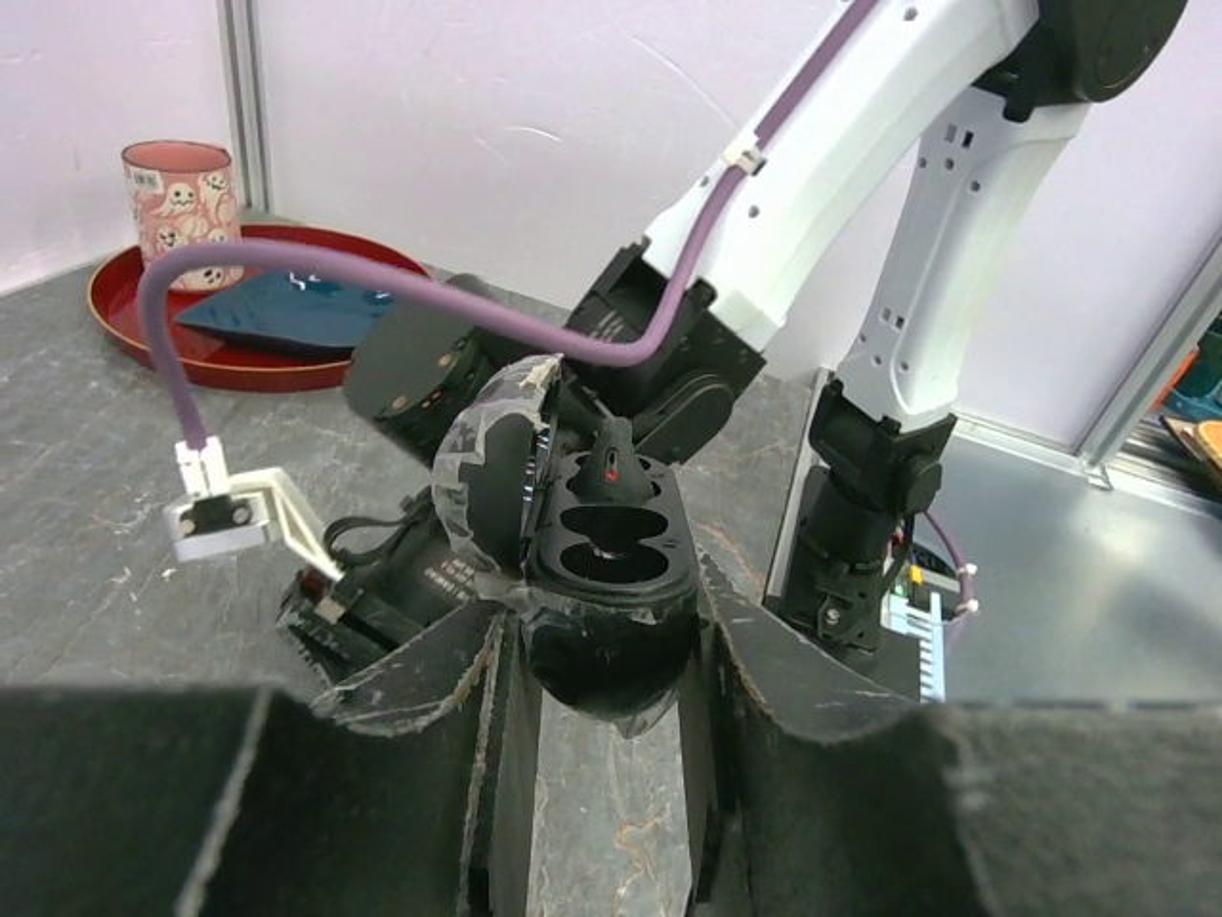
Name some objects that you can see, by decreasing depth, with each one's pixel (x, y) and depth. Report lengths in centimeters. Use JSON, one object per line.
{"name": "dark blue plate", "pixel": [277, 312], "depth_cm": 66.0}
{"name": "red round tray", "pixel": [210, 362], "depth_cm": 61.9}

